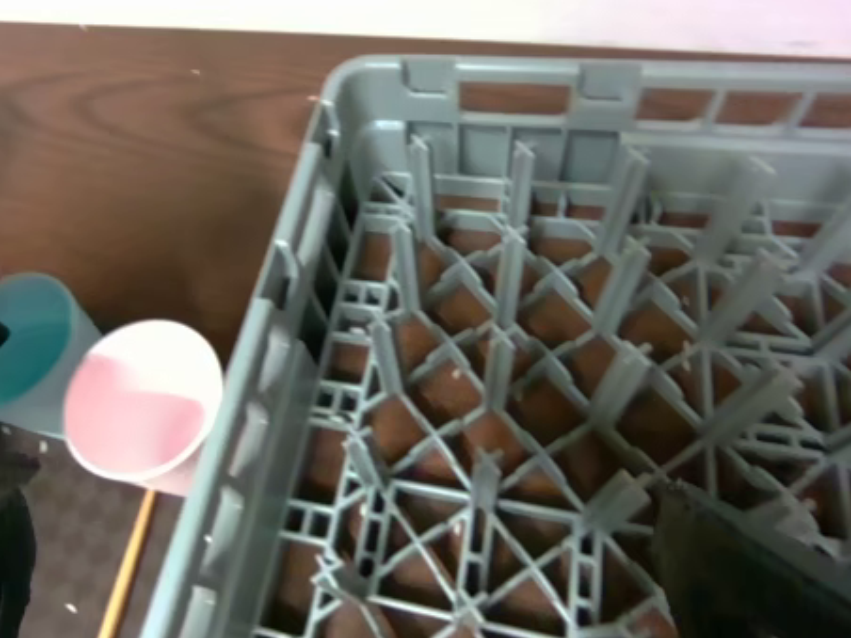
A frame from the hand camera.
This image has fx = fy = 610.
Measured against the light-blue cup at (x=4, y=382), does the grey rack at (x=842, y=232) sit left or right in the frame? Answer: Right
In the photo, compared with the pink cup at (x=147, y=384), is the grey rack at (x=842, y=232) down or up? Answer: Up
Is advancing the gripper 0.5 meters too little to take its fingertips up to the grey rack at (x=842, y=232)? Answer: No
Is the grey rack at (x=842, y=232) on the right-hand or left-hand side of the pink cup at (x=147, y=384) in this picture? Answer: Right
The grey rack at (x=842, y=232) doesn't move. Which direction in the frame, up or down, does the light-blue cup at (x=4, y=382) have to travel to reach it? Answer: Up
